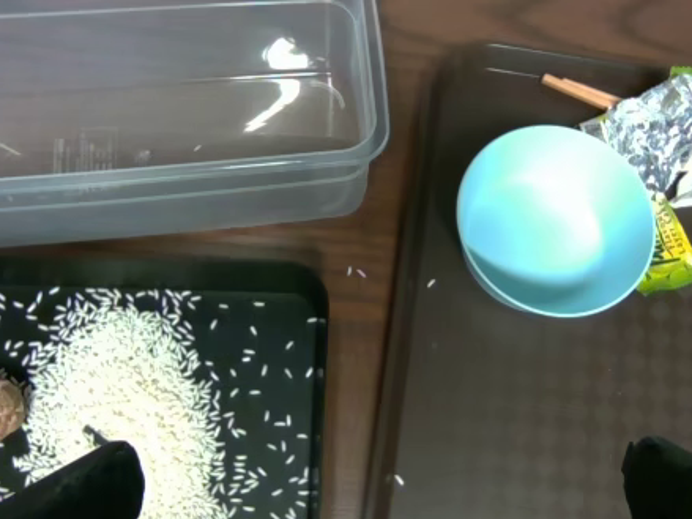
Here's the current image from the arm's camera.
<question>Taking the gripper as zero, is the foil wrapper at pixel (656, 126)'s sideways error toward the camera's right or left? Format: JSON</question>
<answer>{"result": "right"}</answer>
<question>If the gripper's shell got scuffed by the foil wrapper at pixel (656, 126), which side, left or right in the camera's view, would the scuff most likely be on? Format: JSON</question>
<answer>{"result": "right"}</answer>
